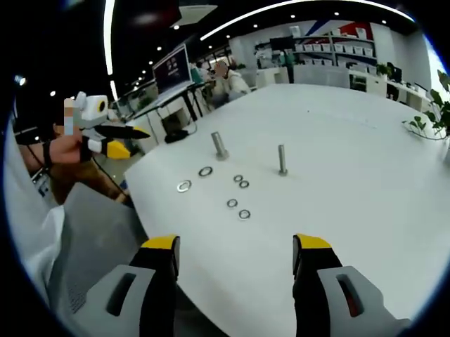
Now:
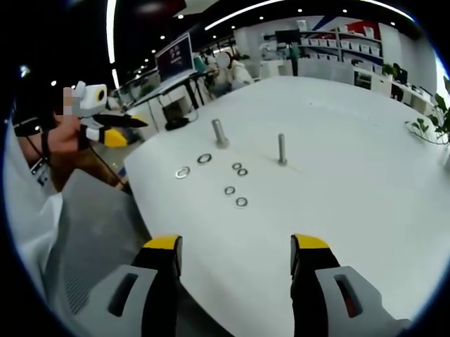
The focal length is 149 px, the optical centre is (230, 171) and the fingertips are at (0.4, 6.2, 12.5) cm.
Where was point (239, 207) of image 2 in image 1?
[242, 220]
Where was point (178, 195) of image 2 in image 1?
[180, 209]
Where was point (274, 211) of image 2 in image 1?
[276, 222]
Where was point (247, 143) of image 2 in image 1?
[247, 155]
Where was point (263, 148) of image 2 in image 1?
[263, 159]
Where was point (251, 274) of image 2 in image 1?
[254, 282]
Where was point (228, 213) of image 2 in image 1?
[231, 226]
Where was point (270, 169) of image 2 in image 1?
[271, 180]
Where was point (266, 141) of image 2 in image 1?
[266, 152]
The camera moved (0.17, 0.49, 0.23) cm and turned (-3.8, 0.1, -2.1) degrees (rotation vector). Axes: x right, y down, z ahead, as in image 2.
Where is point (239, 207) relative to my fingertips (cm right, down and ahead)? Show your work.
Same point in image 1: (242, 220)
Lens distortion: small
With the camera's turn undone = (242, 220) rotated by (3.8, -0.1, 2.1) degrees = (240, 210)
Disparity in y = 210 - 207 = 3 px, too small to triangulate
Depth by eye ≈ 22.1 cm
Right of the camera ≈ 1.3 cm
Down from the camera ≈ 5.5 cm
Offset = (right, down, depth) - fingertips = (1.3, 5.5, 22.1) - (0.4, 6.2, 12.5) = (0.9, -0.7, 9.6) cm
If I closed now, would that point be between the fingertips? no
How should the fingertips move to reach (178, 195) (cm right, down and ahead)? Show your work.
Same point in image 1: (180, 209)
Lens distortion: small
With the camera's turn undone = (180, 209) rotated by (3.8, -0.1, 2.1) degrees = (179, 197)
Disparity in y = 197 - 195 = 2 px, too small to triangulate
Depth by eye ≈ 27.3 cm
Right of the camera ≈ -10.1 cm
Down from the camera ≈ 4.6 cm
Offset = (right, down, depth) - fingertips = (-10.1, 4.6, 27.3) - (0.4, 6.2, 12.5) = (-10.5, -1.6, 14.8) cm
If I closed now, would that point be between the fingertips? no
